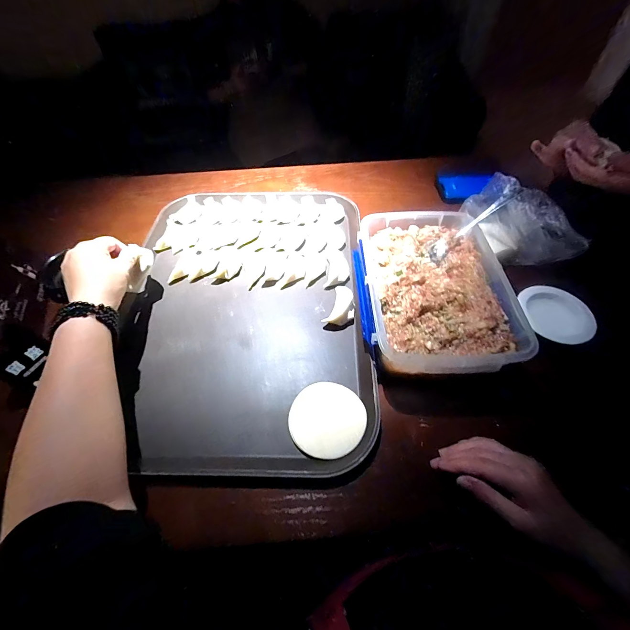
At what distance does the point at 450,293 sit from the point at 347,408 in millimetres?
191

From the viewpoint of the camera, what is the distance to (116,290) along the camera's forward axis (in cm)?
34.7

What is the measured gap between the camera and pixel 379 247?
44.0cm

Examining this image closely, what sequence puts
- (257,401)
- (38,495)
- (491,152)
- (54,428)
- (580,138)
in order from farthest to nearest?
(491,152), (580,138), (257,401), (54,428), (38,495)

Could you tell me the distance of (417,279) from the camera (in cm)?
38.0

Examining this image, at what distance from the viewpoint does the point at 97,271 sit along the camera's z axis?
335mm

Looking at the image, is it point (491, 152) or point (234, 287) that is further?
point (491, 152)

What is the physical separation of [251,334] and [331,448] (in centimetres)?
18.8

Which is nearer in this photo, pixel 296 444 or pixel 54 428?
pixel 54 428

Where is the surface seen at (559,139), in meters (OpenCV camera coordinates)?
(0.373, -0.268, 0.453)

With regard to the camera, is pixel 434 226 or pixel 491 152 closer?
pixel 434 226

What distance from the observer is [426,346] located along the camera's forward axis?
0.362 meters

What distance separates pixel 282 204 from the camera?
57.7cm

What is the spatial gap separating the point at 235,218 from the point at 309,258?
17.7 cm

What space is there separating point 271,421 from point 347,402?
0.311 ft

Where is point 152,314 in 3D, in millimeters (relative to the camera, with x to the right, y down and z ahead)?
(-246, 0, 449)

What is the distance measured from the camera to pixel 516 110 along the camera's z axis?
0.494m

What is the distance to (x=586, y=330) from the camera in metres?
0.383

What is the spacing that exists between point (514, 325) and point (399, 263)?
156 mm

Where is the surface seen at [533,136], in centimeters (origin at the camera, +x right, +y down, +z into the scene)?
(35.5, -29.0, 48.3)

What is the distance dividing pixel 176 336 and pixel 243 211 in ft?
0.909

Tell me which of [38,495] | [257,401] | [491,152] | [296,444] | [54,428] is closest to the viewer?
[38,495]

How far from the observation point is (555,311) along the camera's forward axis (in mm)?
411
